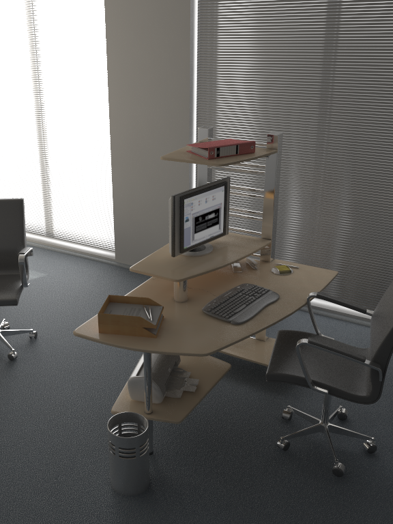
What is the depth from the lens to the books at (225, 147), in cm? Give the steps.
Opposite edges: (190, 151), (255, 142)
Physical size across the view ≈ 39.4 cm
Size in pixels = √((255 - 190)² + (151 - 142)²) = 66 px
Focal length ≈ 610 px
Distance from the camera = focal length × physical size / size in pixels = 610 × 39.4 / 66 = 364.2 cm
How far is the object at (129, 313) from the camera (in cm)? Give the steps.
Opposite edges: (100, 309), (161, 314)
Physical size across the view ≈ 32.4 cm
Size in pixels = √((161 - 100)² + (314 - 309)²) = 61 px
Distance from the camera = focal length × physical size / size in pixels = 610 × 32.4 / 61 = 324.0 cm
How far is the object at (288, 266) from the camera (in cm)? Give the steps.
Opposite edges: (276, 264), (298, 268)
Physical size across the view ≈ 14.6 cm
Size in pixels = √((298 - 276)² + (268 - 264)²) = 22 px
Distance from the camera = focal length × physical size / size in pixels = 610 × 14.6 / 22 = 404.8 cm
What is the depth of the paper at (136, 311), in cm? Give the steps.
Opposite edges: (108, 304), (159, 316)
Physical size across the view ≈ 28.4 cm
Size in pixels = √((159 - 108)² + (316 - 304)²) = 52 px
Distance from the camera = focal length × physical size / size in pixels = 610 × 28.4 / 52 = 333.2 cm
